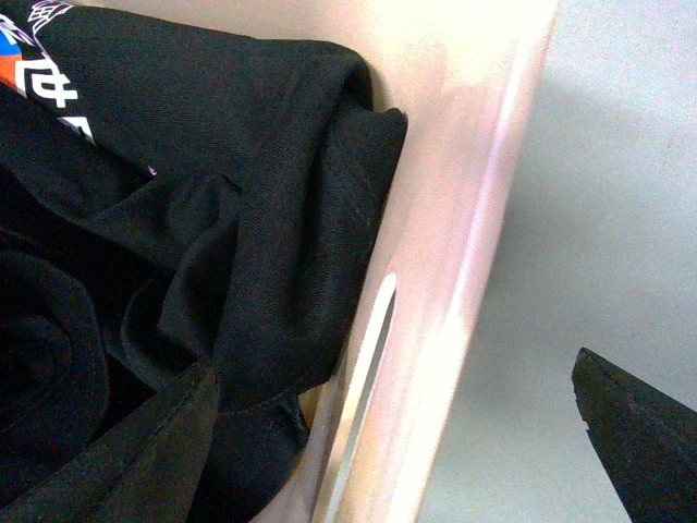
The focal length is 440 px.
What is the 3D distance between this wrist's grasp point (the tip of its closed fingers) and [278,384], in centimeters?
3.4

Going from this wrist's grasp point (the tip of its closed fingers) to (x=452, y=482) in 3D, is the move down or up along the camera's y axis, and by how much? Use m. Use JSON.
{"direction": "down", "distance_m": 0.115}

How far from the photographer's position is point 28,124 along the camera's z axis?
0.689 ft

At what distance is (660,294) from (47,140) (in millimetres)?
359

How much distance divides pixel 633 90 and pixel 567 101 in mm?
41

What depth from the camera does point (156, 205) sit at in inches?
8.29

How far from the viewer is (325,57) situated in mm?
146

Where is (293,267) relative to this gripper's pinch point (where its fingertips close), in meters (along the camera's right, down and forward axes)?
(-0.023, -0.022, 0.019)

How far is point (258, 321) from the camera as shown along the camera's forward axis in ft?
0.375

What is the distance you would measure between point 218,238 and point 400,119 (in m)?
0.097

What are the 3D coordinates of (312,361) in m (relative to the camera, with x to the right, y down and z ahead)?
(-0.010, 0.026, 0.118)

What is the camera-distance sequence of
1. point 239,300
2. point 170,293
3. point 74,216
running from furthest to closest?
point 74,216
point 170,293
point 239,300

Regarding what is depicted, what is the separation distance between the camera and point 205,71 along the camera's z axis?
0.165m

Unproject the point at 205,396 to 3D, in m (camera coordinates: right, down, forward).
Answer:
(-0.031, 0.028, 0.092)

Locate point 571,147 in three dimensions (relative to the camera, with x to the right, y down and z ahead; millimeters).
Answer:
(138, -74, 268)

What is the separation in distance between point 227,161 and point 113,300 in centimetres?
8.5

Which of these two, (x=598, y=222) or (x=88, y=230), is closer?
(x=88, y=230)

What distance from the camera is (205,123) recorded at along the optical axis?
0.171m

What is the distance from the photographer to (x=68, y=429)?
18.4cm

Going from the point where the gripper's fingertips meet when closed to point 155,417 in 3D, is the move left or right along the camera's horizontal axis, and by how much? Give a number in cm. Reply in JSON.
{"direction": "left", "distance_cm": 4.3}

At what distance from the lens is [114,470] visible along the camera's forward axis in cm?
6.6

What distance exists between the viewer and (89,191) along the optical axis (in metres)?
0.209

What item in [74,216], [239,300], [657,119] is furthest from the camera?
[657,119]

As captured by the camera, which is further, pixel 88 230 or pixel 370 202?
pixel 88 230

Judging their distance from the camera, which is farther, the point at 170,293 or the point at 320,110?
the point at 170,293

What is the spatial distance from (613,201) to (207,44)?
0.247 m

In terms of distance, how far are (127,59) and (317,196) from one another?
0.116m
